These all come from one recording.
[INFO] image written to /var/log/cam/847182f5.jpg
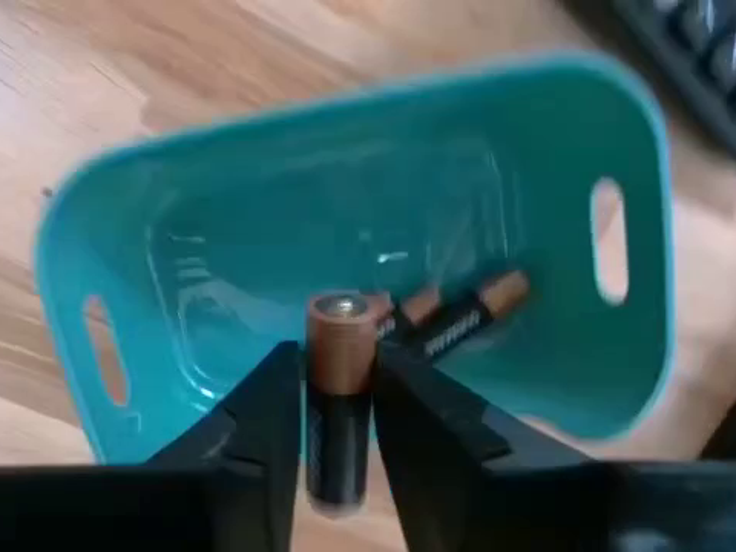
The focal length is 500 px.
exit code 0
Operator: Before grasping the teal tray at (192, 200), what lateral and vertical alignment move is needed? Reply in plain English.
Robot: Pointing the fingers straight at the teal tray at (192, 200) calls for a shift of 47 mm to the left and 20 mm up.
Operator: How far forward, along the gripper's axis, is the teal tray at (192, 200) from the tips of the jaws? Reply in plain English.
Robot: The forward offset of the teal tray at (192, 200) from the gripper's fingertips along the tool axis is 75 mm.
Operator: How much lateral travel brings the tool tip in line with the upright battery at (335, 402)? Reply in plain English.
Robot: The side-to-side move that centers the gripper on the upright battery at (335, 402) is 3 mm to the left.
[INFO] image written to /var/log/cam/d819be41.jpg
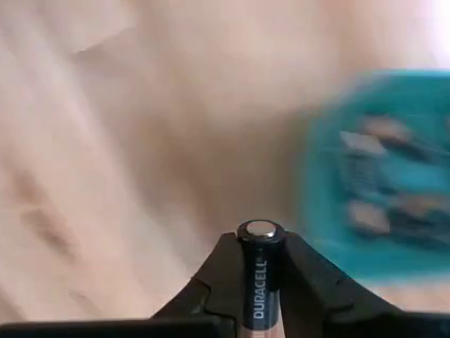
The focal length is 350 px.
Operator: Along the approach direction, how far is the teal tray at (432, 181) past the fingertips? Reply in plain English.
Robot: Counting only the direction the gripper points, the teal tray at (432, 181) is ahead of the jaw tips by 107 mm.
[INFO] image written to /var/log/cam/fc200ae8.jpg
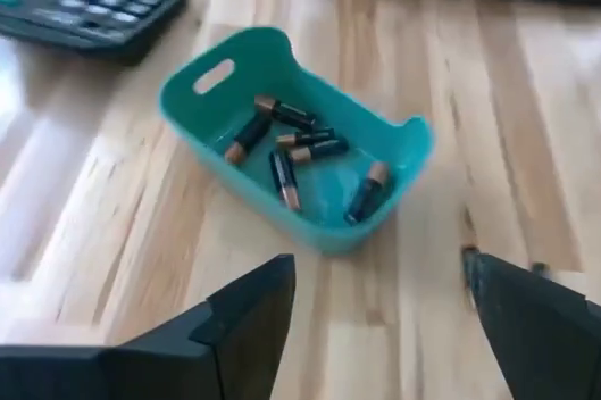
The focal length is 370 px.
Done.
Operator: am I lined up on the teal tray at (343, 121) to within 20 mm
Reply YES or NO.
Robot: NO
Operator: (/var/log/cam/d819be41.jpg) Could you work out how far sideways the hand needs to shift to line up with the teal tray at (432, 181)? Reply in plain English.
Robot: The side offset from the fingertips to the teal tray at (432, 181) works out to 116 mm to the right.
